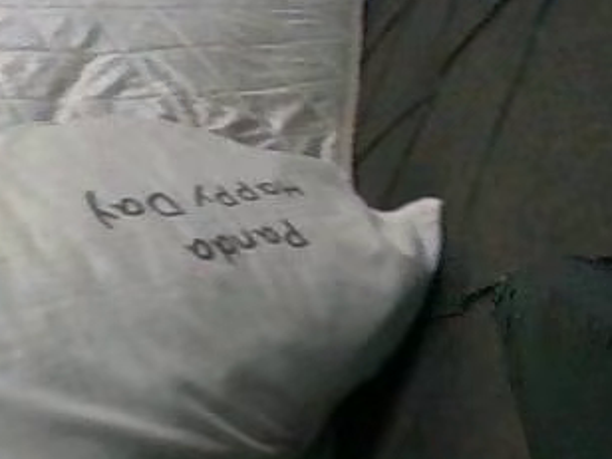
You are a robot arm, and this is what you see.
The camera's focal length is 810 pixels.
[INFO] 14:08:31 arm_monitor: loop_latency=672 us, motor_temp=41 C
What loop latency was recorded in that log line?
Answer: The recorded loop latency was 672 us.
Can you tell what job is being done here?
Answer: No clear task is visible, though it may involve handling the white pillow-like item.
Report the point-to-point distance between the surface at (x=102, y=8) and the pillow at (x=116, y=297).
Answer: 69 centimeters
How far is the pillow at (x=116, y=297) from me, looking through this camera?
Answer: 39 centimeters
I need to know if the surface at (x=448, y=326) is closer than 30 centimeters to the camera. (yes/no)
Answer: No
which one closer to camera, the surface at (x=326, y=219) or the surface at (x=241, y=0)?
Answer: The surface at (x=326, y=219)
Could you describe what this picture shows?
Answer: A white pillow-like item with upside-down handwriting lies against a pale, creased, quilted-looking surface, with a dark grey-brown area with darker lines on the right and a dark greenish patch at the lower right.
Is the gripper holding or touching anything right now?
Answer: No gripper can be clearly made out in the view, so I can't tell whether it is holding or touching anything.
